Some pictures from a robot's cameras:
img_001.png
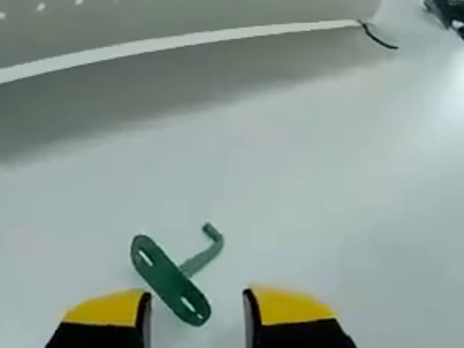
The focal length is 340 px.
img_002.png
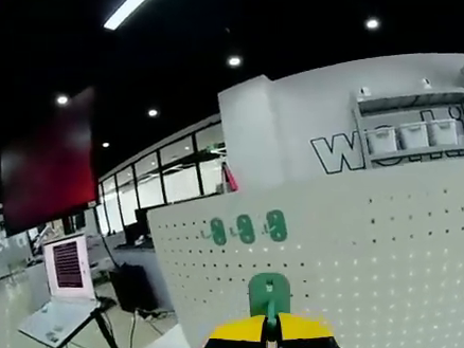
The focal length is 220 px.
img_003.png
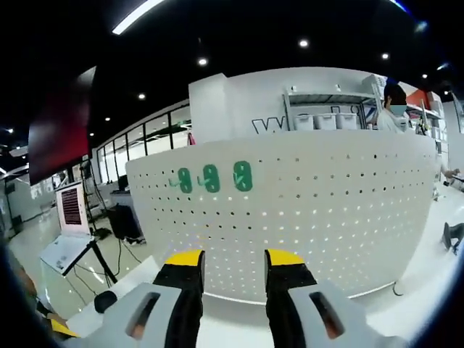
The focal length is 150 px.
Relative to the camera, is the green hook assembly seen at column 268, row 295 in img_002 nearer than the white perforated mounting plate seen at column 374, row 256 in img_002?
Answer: Yes.
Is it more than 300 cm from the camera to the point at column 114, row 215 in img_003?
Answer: No.
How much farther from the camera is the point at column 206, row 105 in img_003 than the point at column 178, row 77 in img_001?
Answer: 221.1 cm.
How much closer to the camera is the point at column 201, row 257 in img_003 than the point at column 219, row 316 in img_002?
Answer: 27.3 cm.
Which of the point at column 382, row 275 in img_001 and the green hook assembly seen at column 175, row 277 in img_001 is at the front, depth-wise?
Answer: The green hook assembly seen at column 175, row 277 in img_001.
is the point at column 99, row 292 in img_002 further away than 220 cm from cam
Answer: Yes.
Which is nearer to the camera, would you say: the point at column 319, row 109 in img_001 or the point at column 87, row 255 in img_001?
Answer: The point at column 87, row 255 in img_001.
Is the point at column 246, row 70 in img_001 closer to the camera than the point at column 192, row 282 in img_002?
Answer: Yes.
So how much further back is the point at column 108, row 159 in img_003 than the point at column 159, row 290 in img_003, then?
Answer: 434.4 cm.
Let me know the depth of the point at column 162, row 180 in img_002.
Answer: 470.5 cm.
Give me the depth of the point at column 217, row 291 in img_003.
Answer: 30.8 cm.
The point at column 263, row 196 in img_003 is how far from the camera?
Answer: 21.9 cm.
